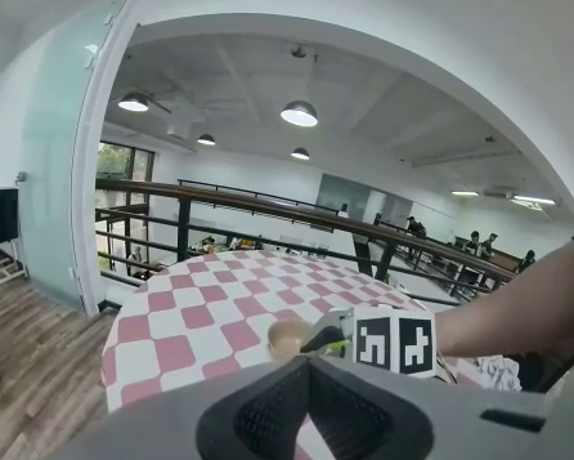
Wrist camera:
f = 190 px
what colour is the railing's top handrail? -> the top handrail is brown.
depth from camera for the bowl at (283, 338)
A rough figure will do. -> 0.36 m
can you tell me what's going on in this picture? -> a wide-angle view from a gripper shows a table with a small bowl on it, someone's arm next to a black and white marker cube, and a railing overlooking a big room with hanging lamps and a few people.
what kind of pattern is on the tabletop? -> a checkered pattern
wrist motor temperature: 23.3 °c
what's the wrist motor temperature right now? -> the wrist motor is at 23.3 °c.
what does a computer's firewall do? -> it filters network traffic to help block unwanted connections.
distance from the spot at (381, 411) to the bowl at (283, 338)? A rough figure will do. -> 0.36 m
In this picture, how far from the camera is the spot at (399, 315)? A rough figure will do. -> 0.15 m
